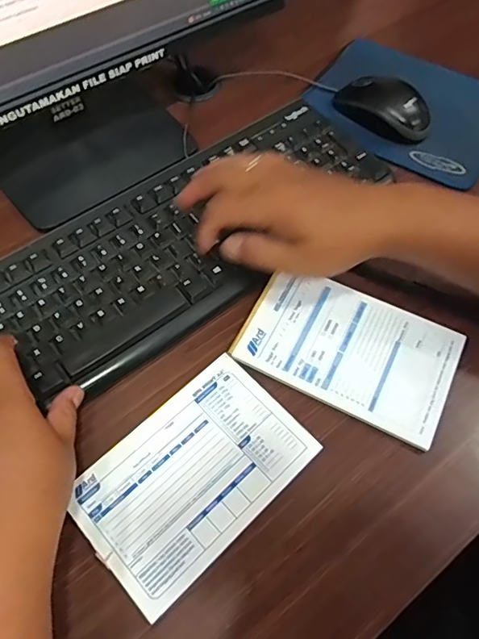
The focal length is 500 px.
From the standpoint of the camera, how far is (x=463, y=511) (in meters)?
0.35

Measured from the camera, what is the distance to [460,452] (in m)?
0.37

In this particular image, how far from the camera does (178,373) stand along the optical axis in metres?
0.41

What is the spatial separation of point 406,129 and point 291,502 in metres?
0.39

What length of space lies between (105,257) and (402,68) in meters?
0.41

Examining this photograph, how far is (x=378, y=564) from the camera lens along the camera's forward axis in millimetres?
332

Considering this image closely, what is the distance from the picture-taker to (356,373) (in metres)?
0.40

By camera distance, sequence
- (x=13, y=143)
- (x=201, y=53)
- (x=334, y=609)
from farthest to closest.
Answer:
(x=201, y=53), (x=13, y=143), (x=334, y=609)

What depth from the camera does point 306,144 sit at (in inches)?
19.91

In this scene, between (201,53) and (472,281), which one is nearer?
(472,281)

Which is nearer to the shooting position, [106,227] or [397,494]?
[397,494]

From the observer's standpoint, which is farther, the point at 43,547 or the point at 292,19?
the point at 292,19

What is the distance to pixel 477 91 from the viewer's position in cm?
55.4

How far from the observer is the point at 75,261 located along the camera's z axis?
43.3 centimetres

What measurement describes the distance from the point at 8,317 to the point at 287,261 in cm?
23.0

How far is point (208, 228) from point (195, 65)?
0.31 metres

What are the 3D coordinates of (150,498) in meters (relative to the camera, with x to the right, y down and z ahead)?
(-0.064, 0.127, 0.357)

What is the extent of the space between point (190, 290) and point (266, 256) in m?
0.08

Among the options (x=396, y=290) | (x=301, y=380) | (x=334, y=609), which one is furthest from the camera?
(x=396, y=290)

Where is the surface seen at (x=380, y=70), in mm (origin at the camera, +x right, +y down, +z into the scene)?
(163, -288, 580)

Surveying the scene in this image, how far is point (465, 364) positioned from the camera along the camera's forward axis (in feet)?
1.36

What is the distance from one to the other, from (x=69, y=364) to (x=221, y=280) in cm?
14.1

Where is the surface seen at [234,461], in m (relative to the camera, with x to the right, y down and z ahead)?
(-0.004, 0.104, 0.369)
